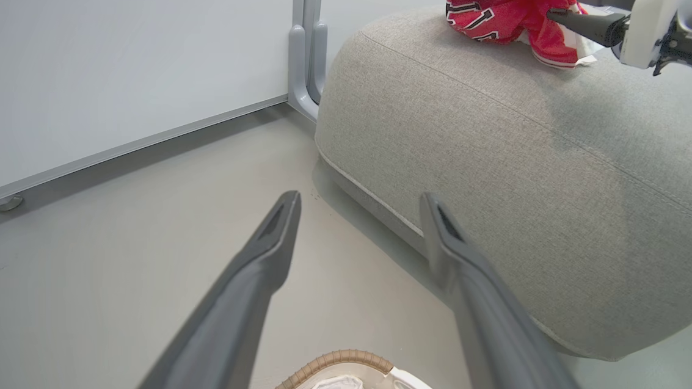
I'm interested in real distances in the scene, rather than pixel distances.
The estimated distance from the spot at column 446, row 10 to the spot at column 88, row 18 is 47.4 cm.
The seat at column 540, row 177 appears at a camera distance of 30.6 cm.
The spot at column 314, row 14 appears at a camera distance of 64.9 cm.
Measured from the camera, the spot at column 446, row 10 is 34.3 cm away.
